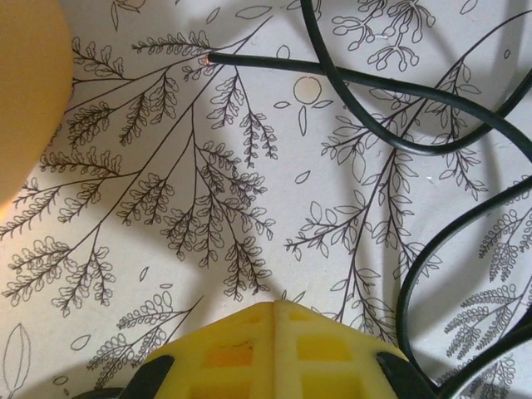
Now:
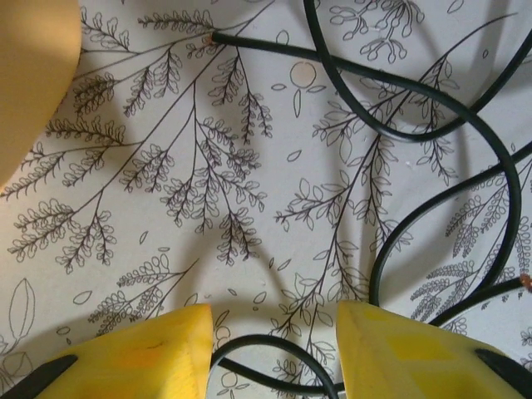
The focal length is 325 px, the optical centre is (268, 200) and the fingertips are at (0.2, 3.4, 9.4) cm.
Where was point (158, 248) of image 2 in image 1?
[160, 285]
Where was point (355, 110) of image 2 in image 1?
[366, 123]
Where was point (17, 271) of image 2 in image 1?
[12, 316]
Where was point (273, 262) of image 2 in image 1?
[285, 295]
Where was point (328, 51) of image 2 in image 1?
[333, 63]
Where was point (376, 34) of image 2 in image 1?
[383, 42]
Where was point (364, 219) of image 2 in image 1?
[385, 243]
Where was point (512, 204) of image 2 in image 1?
out of view
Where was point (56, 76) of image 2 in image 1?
[50, 106]
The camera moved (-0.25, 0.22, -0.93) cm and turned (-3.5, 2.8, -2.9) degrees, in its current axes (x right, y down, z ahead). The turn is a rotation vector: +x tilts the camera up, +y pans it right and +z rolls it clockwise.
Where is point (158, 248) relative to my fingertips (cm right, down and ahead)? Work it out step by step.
In image 1: (160, 285)
Lens distortion: small
With the camera's turn undone = (160, 285) rotated by (3.5, -2.8, 2.9) degrees = (140, 259)
Parallax in x = 140 − 158 = -18 px
Pixels from centre = 140 − 268 = -128 px
Depth = (focal length × move right − pixels from centre × move ahead) / parallax = (325 × (-0.25) − (-128) × (-0.93)) / (-18) = (-81.25 − 119.04) / (-18) = -200.29 / (-18) = 11.1 cm
Right of the camera = (x − centre x) × depth / focal length = (158 − 268) × 11.1 / 325 = -3.8 cm
Down from the camera = (y − centre y) × depth / focal length = (248 − 200) × 11.1 / 325 = 1.6 cm
Offset = (right, down, depth) − fingertips = (-3.8, 1.6, 11.1) − (0.2, 3.4, 9.4) = (-4.0, -1.8, 1.7) cm
Between the fingers? no
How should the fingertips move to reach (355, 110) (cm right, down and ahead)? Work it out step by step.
In image 1: (366, 123)
Lens distortion: small
With the camera's turn undone = (366, 123) rotated by (3.5, -2.8, 2.9) degrees = (355, 108)
Parallax in y = 108 − 110 = -2 px, too small to triangulate
Depth by eye ≈ 10.7 cm
Right of the camera = (x − centre x) × depth / focal length = (355 − 268) × 10.7 / 325 = 2.9 cm
Down from the camera = (y − centre y) × depth / focal length = (110 − 200) × 10.7 / 325 = -3.0 cm
Offset = (right, down, depth) − fingertips = (2.9, -3.0, 10.7) − (0.2, 3.4, 9.4) = (2.7, -6.4, 1.3) cm
Between the fingers? no
